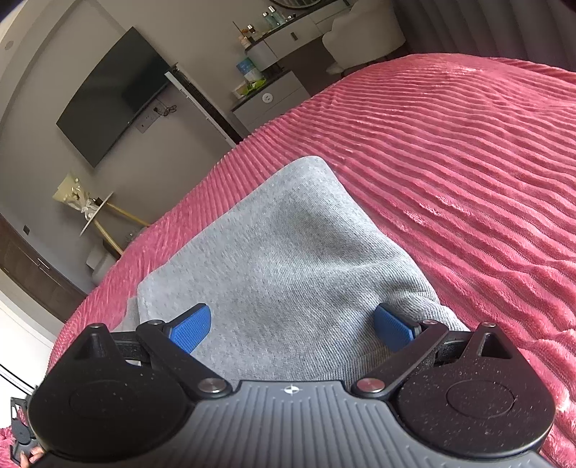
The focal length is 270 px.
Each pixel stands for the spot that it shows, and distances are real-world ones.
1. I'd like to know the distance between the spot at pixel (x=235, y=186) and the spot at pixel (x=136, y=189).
1.941 metres
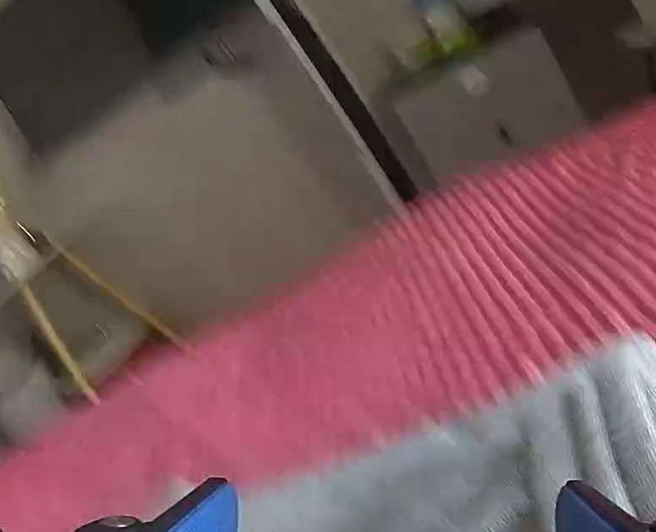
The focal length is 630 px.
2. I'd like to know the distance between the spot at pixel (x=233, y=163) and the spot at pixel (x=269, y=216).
0.222 metres
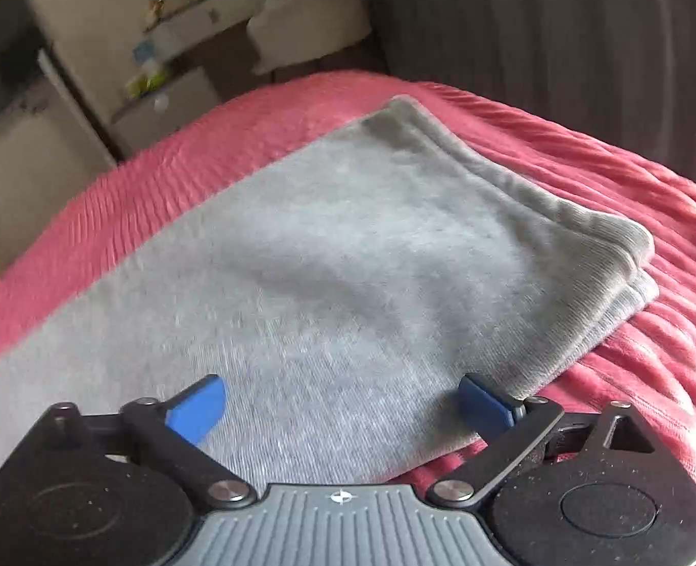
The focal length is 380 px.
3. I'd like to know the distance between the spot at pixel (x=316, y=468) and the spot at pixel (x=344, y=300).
0.077 metres
